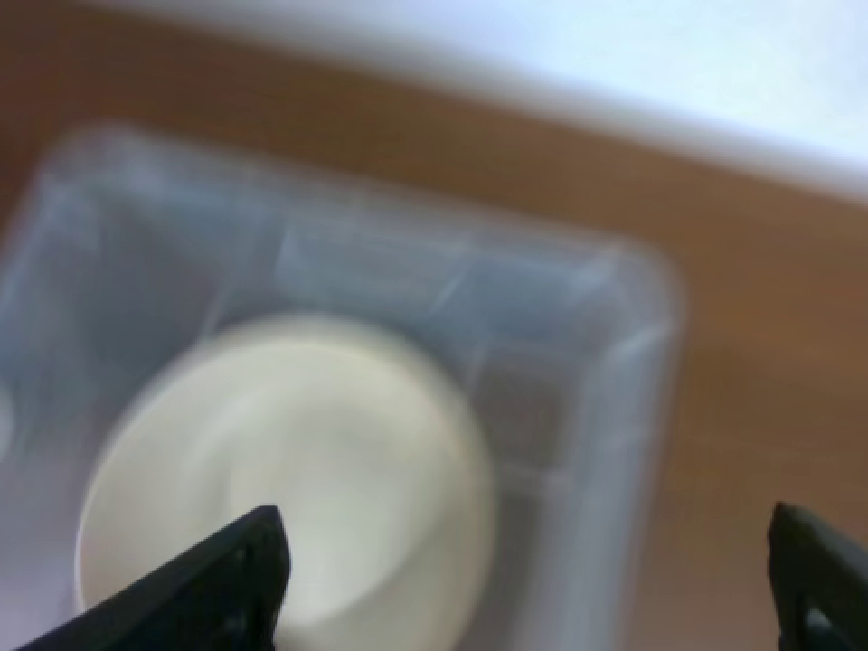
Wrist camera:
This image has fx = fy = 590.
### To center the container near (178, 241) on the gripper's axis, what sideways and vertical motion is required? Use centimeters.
Left 18.8 cm, down 2.1 cm

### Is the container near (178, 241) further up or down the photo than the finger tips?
Up

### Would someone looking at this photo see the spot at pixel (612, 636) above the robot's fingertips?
No

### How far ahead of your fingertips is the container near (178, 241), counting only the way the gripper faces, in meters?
~0.239 m

